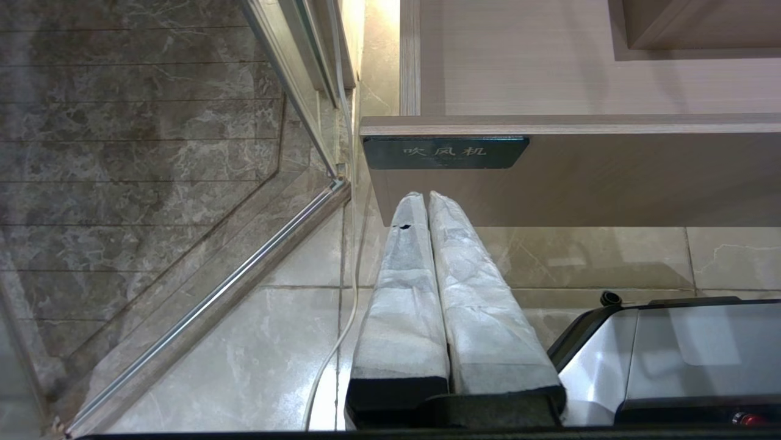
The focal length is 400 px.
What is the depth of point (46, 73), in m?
0.71
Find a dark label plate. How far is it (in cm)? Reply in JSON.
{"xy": [444, 152], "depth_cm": 26.4}
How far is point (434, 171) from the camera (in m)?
0.29
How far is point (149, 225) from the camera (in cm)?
63.9
